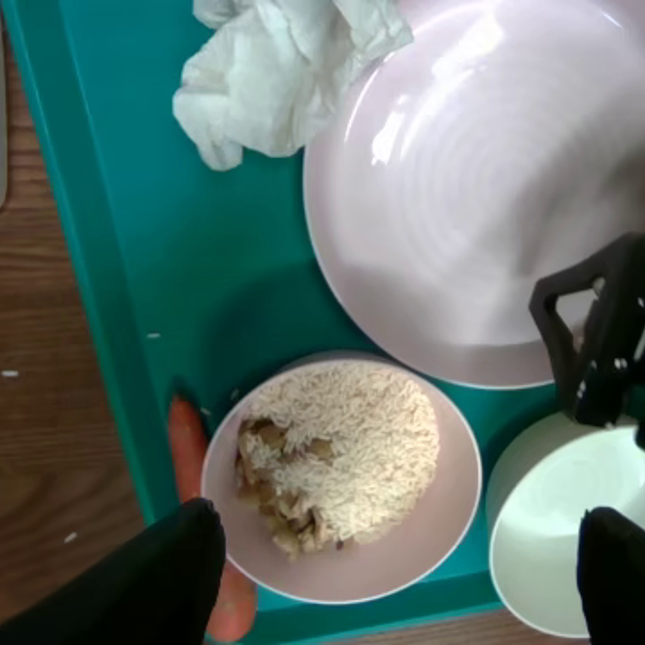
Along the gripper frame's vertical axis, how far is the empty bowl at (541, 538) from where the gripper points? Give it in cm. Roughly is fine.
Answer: Down: 17cm
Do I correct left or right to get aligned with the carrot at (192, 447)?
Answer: Left
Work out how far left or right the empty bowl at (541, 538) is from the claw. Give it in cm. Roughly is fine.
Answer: Right: 7cm
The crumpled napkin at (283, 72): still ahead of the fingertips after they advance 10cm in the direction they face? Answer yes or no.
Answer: Yes
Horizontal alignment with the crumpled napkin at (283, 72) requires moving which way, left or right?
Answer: Left
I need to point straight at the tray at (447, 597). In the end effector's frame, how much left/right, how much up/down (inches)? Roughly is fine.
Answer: Right: 1in; down: 8in
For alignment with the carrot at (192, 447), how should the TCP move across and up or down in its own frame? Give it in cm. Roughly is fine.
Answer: Left: 10cm; down: 10cm
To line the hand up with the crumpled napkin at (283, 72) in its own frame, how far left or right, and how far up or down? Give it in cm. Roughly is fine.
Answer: Left: 4cm; up: 6cm
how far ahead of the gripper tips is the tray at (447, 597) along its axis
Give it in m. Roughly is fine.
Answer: 0.15m
